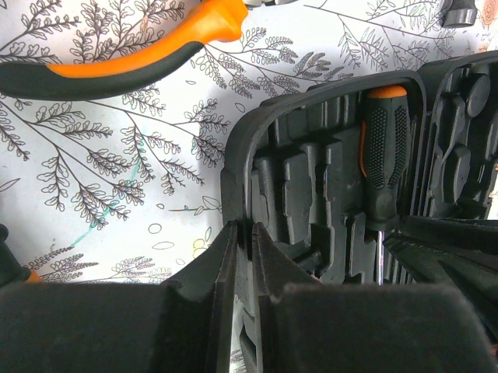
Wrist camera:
[request] how much distance between gripper fingers and the pliers at pixel <215, 19>
Round it.
[reply] 4in.
[request] What's the spacing between the jaw tips and the large screwdriver at pixel <384, 148>? Round it.
[reply] 4in.
